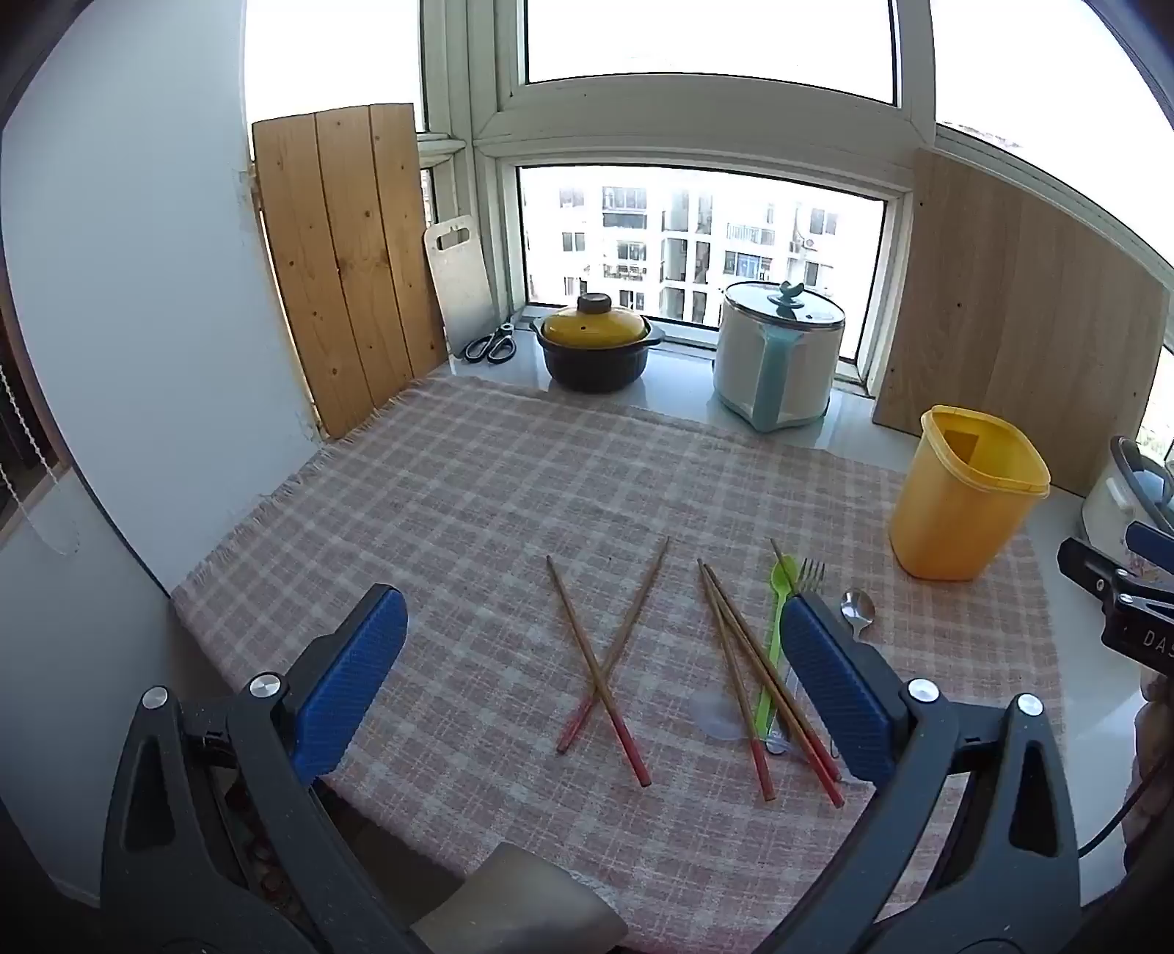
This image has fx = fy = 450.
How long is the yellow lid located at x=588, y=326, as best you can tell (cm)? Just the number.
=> 14.2
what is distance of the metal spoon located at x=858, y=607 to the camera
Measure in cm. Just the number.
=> 33.7
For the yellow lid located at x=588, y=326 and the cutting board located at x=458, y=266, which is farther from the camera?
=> cutting board
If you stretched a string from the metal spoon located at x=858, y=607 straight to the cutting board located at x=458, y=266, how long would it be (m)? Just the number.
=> 0.748
